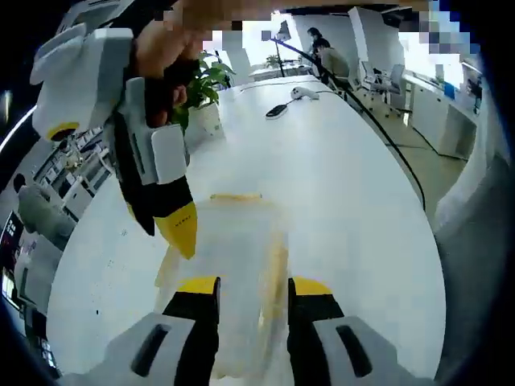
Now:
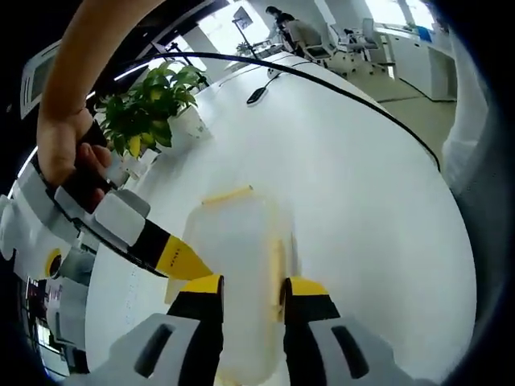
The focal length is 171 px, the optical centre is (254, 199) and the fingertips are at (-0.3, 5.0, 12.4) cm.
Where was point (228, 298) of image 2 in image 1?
[224, 299]
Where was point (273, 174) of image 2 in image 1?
[281, 188]
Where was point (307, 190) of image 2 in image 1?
[309, 210]
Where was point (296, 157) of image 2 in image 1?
[304, 178]
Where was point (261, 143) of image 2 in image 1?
[273, 157]
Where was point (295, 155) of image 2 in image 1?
[304, 176]
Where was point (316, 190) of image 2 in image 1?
[317, 211]
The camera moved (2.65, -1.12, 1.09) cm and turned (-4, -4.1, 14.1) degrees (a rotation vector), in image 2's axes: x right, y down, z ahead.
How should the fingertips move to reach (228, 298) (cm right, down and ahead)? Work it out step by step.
Match in image 1: (224, 299)
Lens distortion: too large to triangulate
Depth by eye ≈ 18.1 cm
Right of the camera ≈ -3.2 cm
Down from the camera ≈ 12.1 cm
From the fingertips = (right, down, depth) - fingertips = (-3.2, 12.1, 18.1) - (-0.3, 5.0, 12.4) = (-2.9, 7.1, 5.7) cm
Between the fingers? no
